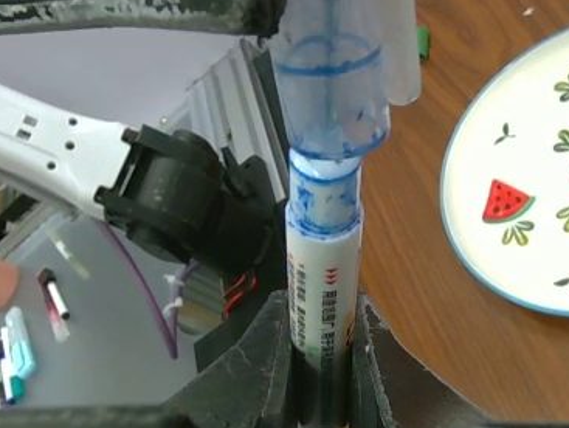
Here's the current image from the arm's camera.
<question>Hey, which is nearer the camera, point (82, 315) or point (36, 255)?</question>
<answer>Point (82, 315)</answer>
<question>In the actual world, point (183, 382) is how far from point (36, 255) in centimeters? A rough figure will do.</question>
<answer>39 cm</answer>
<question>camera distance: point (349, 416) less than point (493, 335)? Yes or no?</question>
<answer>Yes</answer>
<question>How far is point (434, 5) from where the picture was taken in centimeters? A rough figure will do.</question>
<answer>54 cm</answer>
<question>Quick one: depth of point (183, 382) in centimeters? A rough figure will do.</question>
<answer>53 cm</answer>
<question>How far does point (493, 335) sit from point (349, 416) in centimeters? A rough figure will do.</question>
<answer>27 cm</answer>
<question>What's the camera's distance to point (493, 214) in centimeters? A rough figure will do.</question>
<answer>39 cm</answer>
